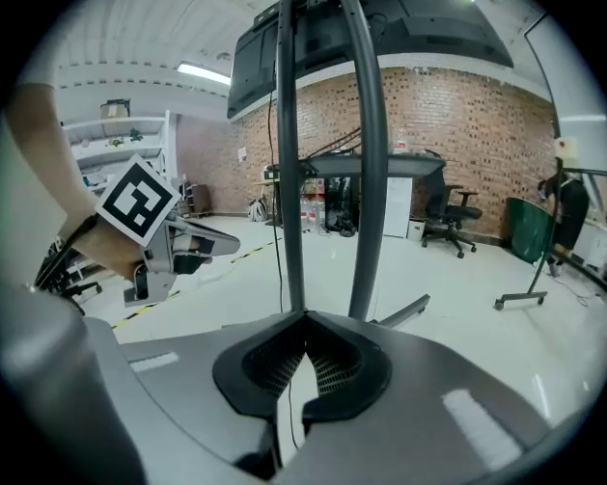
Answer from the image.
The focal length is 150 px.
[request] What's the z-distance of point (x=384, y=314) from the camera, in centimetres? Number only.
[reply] 58.9
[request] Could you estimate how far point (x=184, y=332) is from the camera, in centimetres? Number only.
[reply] 50.0
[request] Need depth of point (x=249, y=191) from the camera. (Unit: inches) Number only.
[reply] 125.7
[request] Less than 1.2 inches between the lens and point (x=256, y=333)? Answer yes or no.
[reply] no
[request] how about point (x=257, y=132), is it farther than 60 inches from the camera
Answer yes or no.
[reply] yes
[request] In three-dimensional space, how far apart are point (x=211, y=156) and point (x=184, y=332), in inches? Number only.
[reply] 190.2
